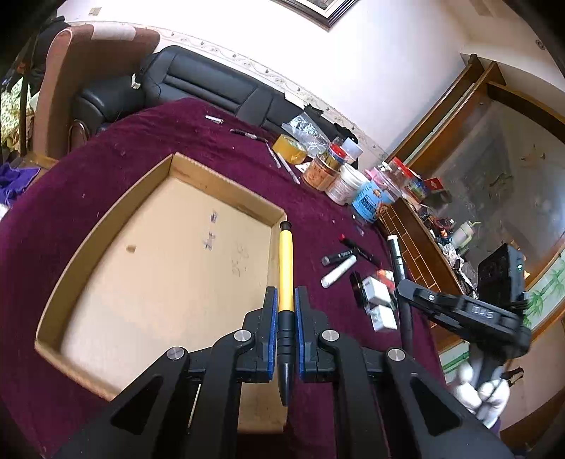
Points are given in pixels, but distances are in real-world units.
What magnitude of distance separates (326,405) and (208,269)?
212 mm

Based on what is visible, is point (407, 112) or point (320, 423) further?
point (407, 112)

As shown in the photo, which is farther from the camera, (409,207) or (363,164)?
(363,164)

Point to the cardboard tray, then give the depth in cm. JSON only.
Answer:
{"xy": [226, 184], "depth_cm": 31.0}

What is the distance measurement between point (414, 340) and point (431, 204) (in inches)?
52.51

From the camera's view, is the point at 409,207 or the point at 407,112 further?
the point at 407,112

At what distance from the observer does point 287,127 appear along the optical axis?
4.324 feet

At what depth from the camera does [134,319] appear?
14.8 centimetres

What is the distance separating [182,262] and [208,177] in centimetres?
14.5

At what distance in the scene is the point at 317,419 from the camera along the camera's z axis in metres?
0.176

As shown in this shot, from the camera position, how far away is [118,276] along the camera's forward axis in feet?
0.527

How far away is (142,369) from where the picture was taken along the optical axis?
124 millimetres

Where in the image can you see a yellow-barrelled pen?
(286, 261)

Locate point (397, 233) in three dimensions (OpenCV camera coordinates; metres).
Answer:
(0.747, -0.037, 1.290)

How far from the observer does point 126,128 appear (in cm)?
28.4

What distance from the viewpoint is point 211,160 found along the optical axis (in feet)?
1.279

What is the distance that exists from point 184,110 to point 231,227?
0.419m

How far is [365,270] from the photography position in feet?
1.528

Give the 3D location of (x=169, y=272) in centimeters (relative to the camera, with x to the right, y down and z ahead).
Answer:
(-11.7, 3.4, 20.0)
